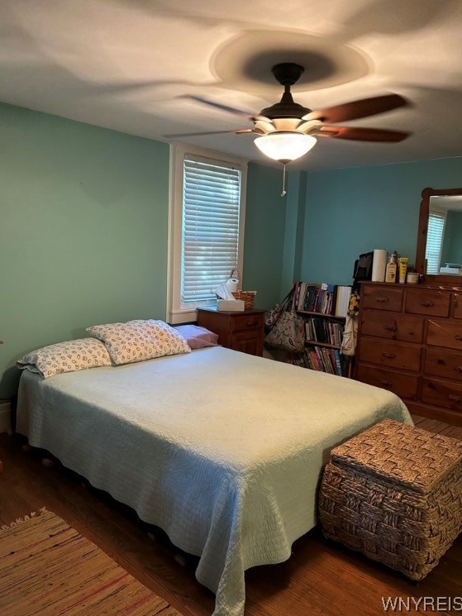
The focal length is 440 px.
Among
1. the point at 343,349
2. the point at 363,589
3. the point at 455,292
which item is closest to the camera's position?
the point at 363,589

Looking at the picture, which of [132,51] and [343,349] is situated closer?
[132,51]

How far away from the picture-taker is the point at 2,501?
2394mm

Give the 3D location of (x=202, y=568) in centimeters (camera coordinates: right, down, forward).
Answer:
(-12, 104, 179)

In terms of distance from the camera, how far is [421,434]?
2.32 metres

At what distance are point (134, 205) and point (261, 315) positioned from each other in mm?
1562

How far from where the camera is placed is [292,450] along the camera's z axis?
197 centimetres

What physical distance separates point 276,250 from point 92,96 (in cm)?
284

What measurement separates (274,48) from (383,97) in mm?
894

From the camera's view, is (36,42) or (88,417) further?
(88,417)

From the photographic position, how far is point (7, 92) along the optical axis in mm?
2630

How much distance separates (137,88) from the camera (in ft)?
8.04

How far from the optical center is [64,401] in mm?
2581

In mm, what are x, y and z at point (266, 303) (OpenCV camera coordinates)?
(405, -57, 5071)

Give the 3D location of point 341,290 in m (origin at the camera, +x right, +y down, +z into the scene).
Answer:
(1.13, -0.18, 4.53)

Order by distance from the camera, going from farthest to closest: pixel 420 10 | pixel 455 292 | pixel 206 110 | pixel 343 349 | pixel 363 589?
pixel 343 349
pixel 455 292
pixel 206 110
pixel 363 589
pixel 420 10

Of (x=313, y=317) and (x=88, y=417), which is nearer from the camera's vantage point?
(x=88, y=417)

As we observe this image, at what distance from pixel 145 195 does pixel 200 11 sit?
2.16m

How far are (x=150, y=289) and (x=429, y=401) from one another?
8.43 ft

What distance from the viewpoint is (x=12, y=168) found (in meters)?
2.95

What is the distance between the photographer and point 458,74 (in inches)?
83.0

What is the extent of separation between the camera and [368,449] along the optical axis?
210 centimetres

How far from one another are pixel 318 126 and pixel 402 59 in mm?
506
